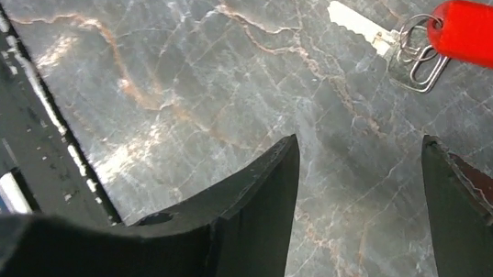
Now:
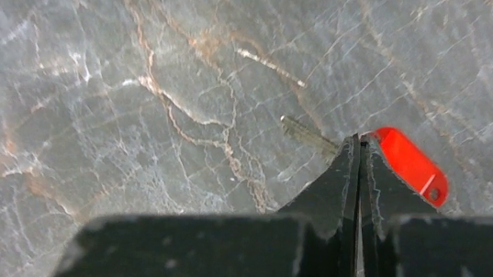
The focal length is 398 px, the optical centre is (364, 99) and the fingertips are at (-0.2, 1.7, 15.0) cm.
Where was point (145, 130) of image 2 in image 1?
[234, 52]
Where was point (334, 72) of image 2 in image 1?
out of view
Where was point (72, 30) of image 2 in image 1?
out of view
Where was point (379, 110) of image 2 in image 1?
out of view
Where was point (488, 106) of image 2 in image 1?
out of view
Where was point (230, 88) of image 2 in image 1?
out of view
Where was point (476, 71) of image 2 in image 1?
out of view
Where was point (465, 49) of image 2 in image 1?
out of view
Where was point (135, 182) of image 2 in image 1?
[239, 98]
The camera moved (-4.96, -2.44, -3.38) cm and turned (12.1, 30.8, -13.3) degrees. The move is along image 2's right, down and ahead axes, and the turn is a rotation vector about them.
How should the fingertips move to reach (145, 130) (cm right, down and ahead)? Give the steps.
Same point in image 1: (234, 52)
Lens distortion: small
Corrected for the turn = (234, 52) rotated by (-12.1, -30.8, 13.3) degrees = (-72, 63)
Parallax in x = -72 − 145 = -217 px
Pixels from centre = -72 − 364 = -436 px
Depth = (focal length × move right − pixels from centre × move ahead) ÷ parallax = (398 × (-4.96) − (-436) × (-3.38)) ÷ (-217) = (-1974.08 − 1473.68) ÷ (-217) = -3447.76 ÷ (-217) = 15.9 cm
Right of the camera = (x − centre x) × depth ÷ focal length = (145 − 364) × 15.9 ÷ 398 = -8.7 cm
Down from the camera = (y − centre y) × depth ÷ focal length = (130 − 99) × 15.9 ÷ 398 = 1.2 cm
Offset = (right, down, depth) − fingertips = (-8.7, 1.2, 15.9) − (-0.2, 1.7, 15.0) = (-8.5, -0.5, 0.9) cm
Between the fingers? no
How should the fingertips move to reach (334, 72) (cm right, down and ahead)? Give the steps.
Same point in image 1: out of view, so can't triangulate
Estimated depth ≈ 18.4 cm
Right of the camera = (x − centre x) × depth ÷ focal length = (334 − 364) × 18.4 ÷ 398 = -1.4 cm
Down from the camera = (y − centre y) × depth ÷ focal length = (72 − 99) × 18.4 ÷ 398 = -1.2 cm
Offset = (right, down, depth) − fingertips = (-1.4, -1.2, 18.4) − (-0.2, 1.7, 15.0) = (-1.2, -2.9, 3.4) cm
Between the fingers? no
